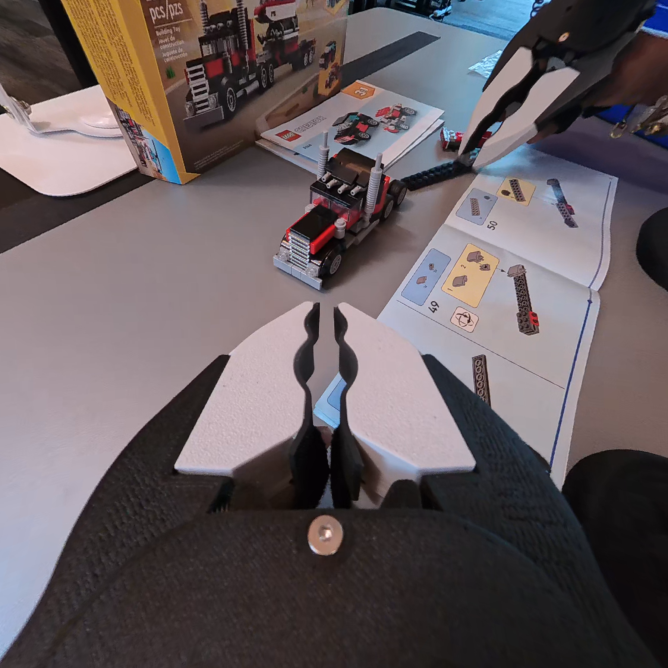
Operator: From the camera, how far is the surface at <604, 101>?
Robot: 0.27 meters
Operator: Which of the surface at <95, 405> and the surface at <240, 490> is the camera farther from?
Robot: the surface at <95, 405>
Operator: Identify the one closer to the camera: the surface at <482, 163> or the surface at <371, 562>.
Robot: the surface at <371, 562>
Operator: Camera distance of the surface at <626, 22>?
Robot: 0.22 meters
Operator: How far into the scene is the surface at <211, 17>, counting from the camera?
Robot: 0.21 meters
